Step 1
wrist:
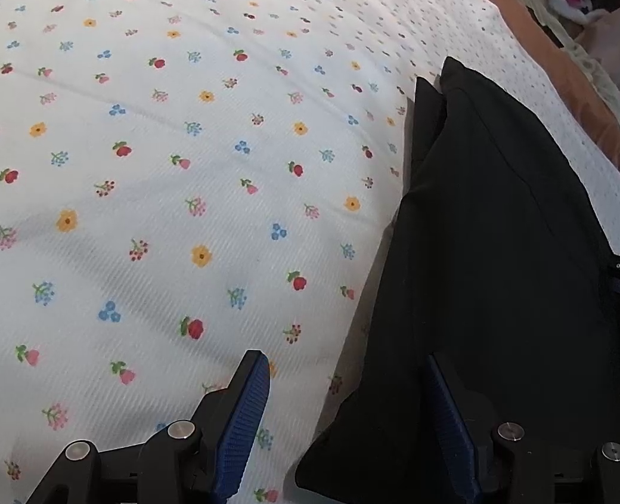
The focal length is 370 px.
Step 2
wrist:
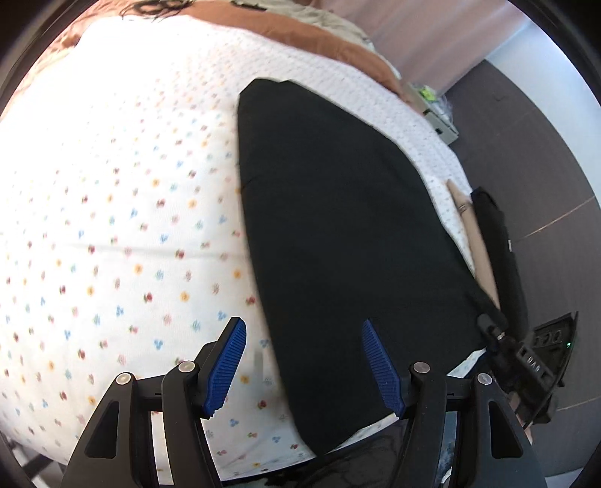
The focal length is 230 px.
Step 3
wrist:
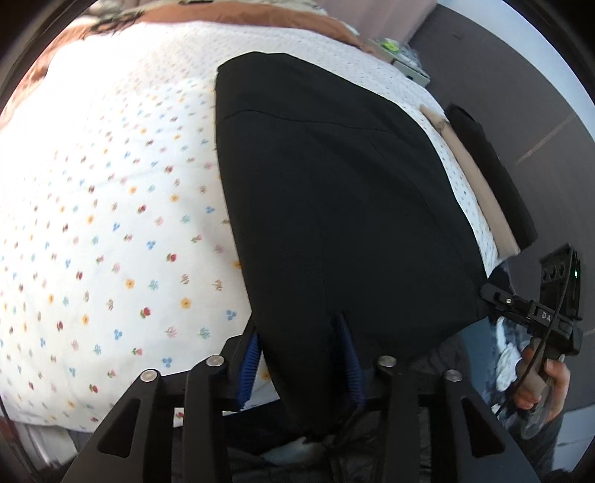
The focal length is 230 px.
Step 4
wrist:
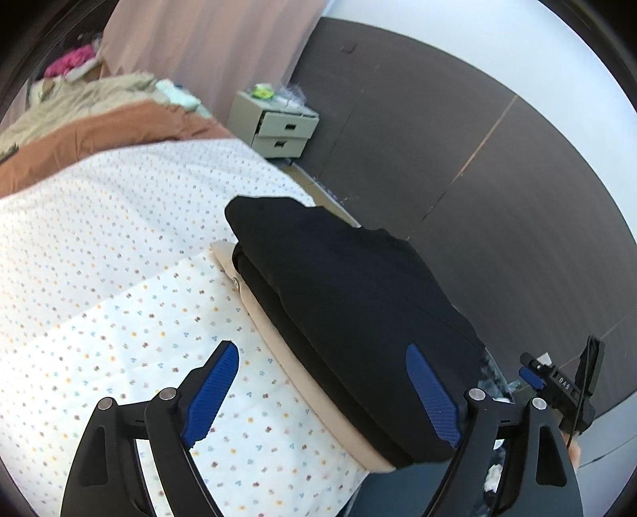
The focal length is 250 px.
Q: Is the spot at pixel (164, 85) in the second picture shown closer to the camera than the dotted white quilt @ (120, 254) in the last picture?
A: yes
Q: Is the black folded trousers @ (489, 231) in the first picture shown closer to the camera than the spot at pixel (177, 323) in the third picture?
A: no
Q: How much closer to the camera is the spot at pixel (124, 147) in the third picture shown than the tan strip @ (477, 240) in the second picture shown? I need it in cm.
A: 24.7 centimeters
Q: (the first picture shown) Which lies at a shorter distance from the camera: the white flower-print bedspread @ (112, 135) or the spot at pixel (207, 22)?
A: the white flower-print bedspread @ (112, 135)
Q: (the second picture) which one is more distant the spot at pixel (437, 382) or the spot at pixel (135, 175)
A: the spot at pixel (135, 175)
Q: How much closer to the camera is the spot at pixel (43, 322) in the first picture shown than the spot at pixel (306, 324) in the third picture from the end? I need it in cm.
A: 6.9 centimeters
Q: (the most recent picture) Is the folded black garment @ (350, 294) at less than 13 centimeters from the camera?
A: no
